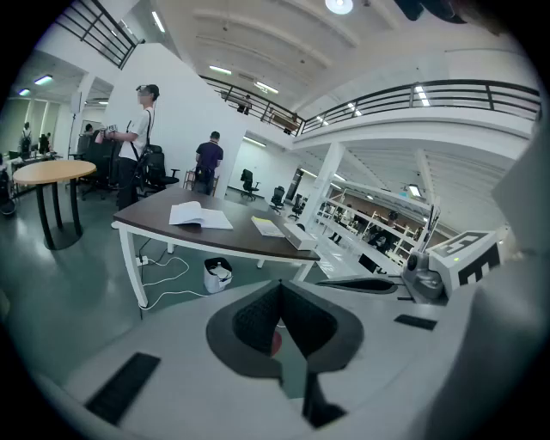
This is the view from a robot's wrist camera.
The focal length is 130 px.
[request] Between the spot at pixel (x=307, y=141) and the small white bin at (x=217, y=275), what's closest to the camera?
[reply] I'd say the small white bin at (x=217, y=275).
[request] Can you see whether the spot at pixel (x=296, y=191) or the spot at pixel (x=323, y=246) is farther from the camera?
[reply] The spot at pixel (x=296, y=191), it's more distant.
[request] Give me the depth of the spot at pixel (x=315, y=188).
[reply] Close to 9.5 feet.
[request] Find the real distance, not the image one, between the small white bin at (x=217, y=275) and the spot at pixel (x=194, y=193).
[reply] They're about 2.5 feet apart.
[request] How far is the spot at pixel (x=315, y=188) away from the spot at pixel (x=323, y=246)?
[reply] I get 4.5 feet.
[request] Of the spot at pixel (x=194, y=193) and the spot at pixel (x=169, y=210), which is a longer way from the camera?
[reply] The farther one is the spot at pixel (x=194, y=193).
